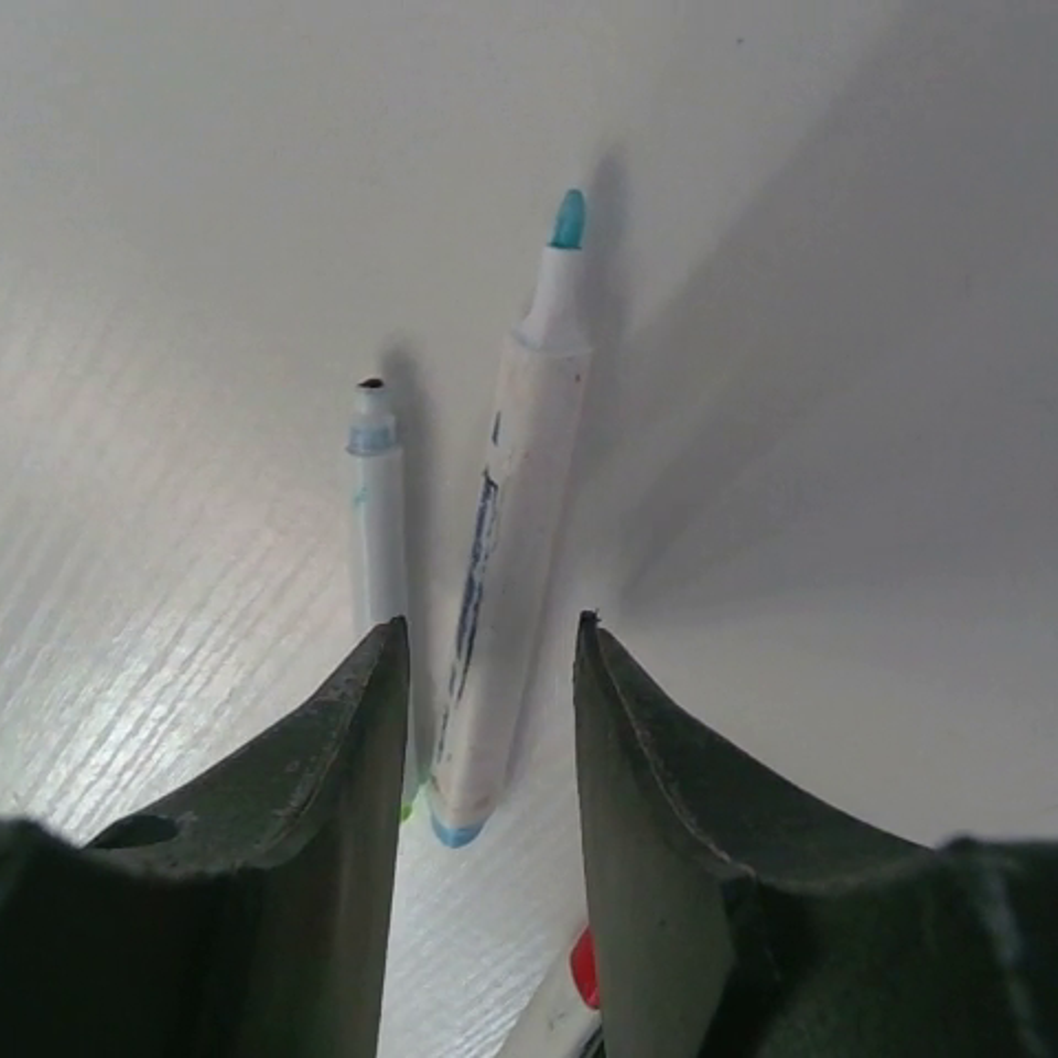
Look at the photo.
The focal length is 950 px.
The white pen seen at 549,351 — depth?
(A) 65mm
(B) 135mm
B
